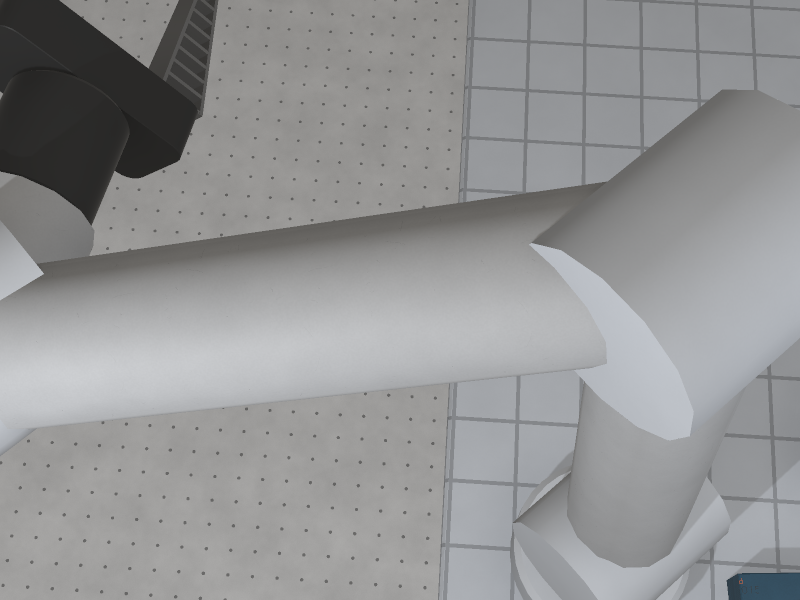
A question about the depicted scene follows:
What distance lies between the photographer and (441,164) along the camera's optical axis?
5.263 feet

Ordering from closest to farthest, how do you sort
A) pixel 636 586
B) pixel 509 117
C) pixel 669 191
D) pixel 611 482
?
pixel 669 191
pixel 611 482
pixel 636 586
pixel 509 117

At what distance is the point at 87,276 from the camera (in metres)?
0.462

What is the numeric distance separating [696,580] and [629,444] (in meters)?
0.326

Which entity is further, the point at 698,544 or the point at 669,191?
the point at 698,544

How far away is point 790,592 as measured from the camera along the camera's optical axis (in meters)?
0.767

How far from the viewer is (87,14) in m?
1.683

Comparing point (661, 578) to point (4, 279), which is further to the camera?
point (661, 578)

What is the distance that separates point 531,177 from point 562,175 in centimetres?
2.3

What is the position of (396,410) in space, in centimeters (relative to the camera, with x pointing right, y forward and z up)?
(-0.4, 148.4, -13.2)

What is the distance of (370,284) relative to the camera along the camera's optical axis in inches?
16.78

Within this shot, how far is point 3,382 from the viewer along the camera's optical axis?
46.2cm

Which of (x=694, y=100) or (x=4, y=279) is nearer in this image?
(x=4, y=279)

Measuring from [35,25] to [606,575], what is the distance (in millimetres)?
399

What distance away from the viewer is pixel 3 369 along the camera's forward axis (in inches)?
18.12

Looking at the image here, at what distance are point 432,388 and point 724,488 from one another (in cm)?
69.7

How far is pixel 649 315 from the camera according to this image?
380 mm

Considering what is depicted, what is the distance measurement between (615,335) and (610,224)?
3.7 centimetres

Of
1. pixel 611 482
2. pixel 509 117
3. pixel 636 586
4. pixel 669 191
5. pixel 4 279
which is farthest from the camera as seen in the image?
pixel 509 117

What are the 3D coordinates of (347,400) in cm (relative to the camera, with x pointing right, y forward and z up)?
(-6.3, 148.8, -12.0)

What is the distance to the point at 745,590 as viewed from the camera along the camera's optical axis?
767mm

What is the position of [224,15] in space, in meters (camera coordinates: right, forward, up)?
(-0.238, 1.684, 0.386)

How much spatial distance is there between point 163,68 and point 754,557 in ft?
1.601
